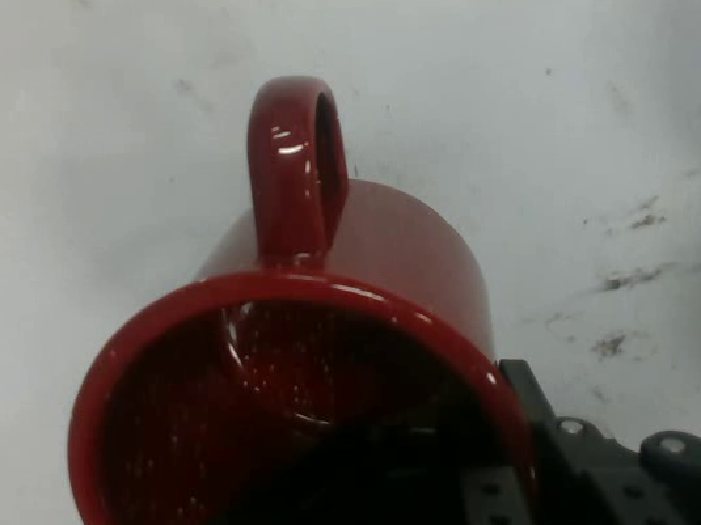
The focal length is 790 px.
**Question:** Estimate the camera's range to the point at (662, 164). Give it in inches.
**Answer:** 9.5

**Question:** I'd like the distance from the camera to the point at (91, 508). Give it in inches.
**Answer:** 6.0

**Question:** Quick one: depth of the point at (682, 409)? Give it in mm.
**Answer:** 265

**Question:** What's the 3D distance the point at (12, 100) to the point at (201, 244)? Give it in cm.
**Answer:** 7.7

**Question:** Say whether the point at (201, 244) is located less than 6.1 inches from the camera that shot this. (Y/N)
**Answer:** N

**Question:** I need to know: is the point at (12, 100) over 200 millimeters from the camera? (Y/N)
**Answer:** Y

